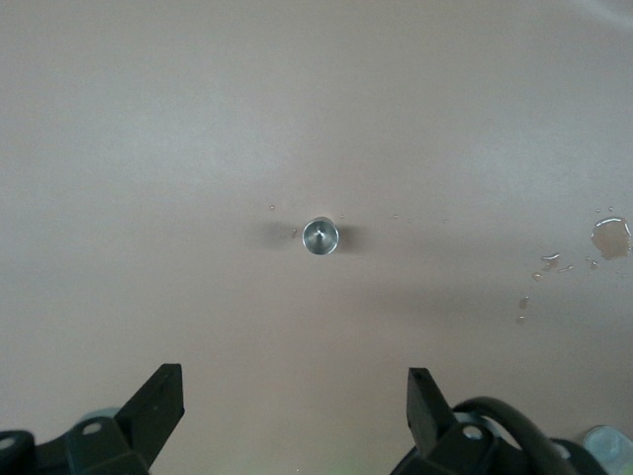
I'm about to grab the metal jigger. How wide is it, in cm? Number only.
4.9
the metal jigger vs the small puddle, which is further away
small puddle
